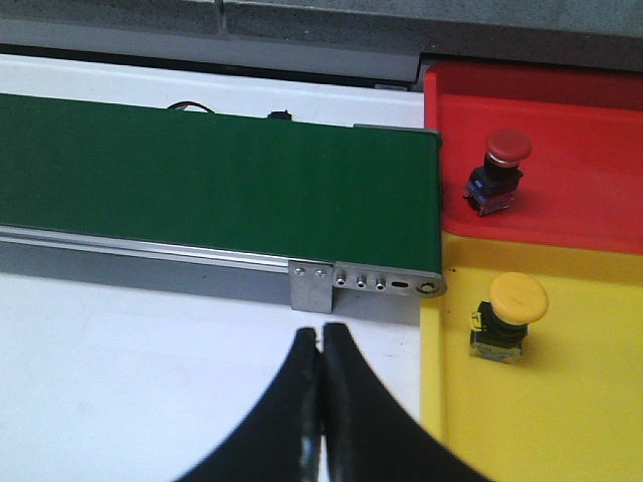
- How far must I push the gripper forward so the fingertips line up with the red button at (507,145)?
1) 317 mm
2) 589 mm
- 1
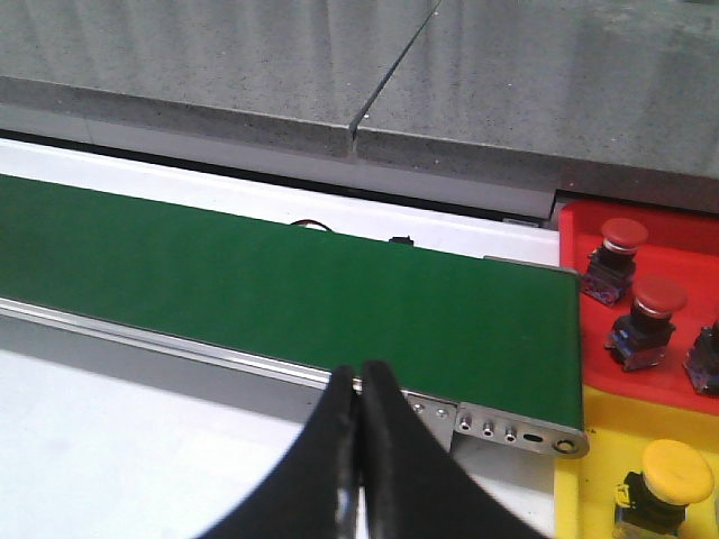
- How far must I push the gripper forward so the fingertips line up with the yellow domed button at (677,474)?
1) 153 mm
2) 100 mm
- 1
